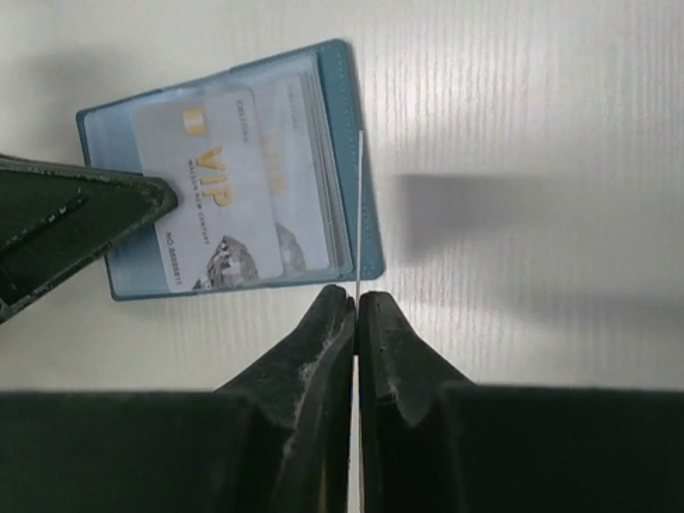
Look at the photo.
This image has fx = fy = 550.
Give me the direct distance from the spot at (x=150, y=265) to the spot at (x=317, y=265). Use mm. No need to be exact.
About 94 mm.
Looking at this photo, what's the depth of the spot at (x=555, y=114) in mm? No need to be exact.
I'd estimate 205 mm.
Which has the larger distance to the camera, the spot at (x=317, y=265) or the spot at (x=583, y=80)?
The spot at (x=317, y=265) is deeper.
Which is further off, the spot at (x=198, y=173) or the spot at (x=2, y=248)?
The spot at (x=198, y=173) is further away.
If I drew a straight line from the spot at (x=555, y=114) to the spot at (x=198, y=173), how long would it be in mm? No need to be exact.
Straight line: 158 mm.
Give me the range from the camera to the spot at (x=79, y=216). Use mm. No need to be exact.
Roughly 232 mm from the viewpoint.
